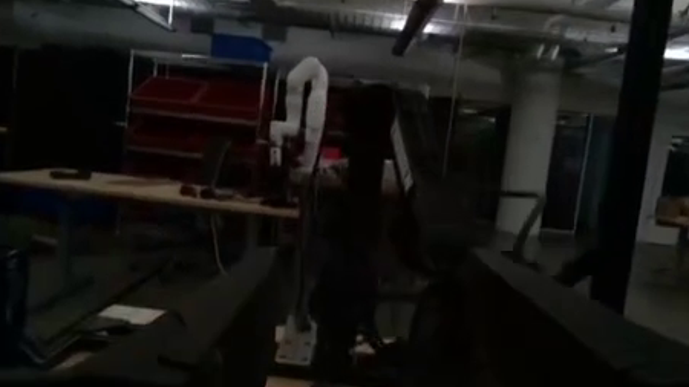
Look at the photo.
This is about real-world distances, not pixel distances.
**The spot at pixel [597, 66] is how far from the spot at pixel [502, 34]?**
0.99 metres

**What is the distance between the spot at pixel [642, 139] and the spot at pixel [179, 274], measured point to point?**
3.33 metres

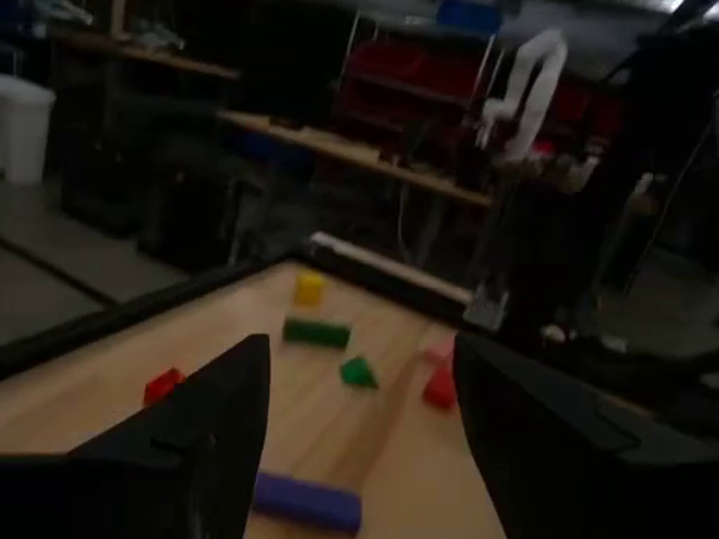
**The spot at pixel [286, 319] is how far from the spot at pixel [679, 324]?**
3.97 metres

**What is the distance between the spot at pixel [3, 446] and the spot at pixel [15, 147], measured point to point?**
3.45 metres

